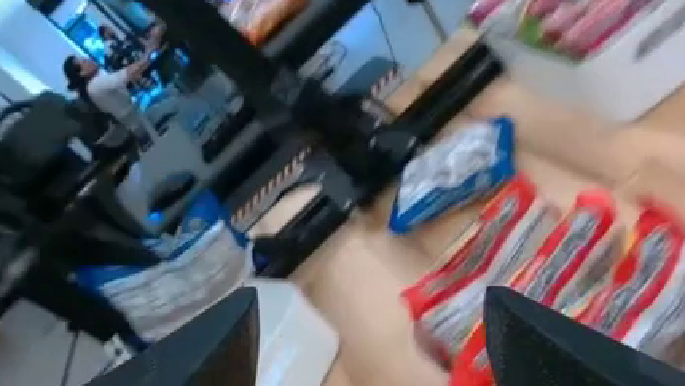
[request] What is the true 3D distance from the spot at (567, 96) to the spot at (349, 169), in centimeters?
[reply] Measured in 3D, the distance from the spot at (567, 96) to the spot at (349, 169) is 26.6 centimeters.
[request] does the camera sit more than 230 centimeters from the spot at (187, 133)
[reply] No.
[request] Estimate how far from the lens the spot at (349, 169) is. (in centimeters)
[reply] The camera sees the spot at (349, 169) at a depth of 65.8 centimeters.
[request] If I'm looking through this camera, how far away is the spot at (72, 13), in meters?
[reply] The spot at (72, 13) has a depth from the camera of 3.982 meters.
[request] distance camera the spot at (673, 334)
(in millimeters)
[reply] The spot at (673, 334) has a depth from the camera of 239 millimeters.
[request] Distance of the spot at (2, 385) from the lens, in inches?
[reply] The estimated depth of the spot at (2, 385) from the camera is 153.0 inches.
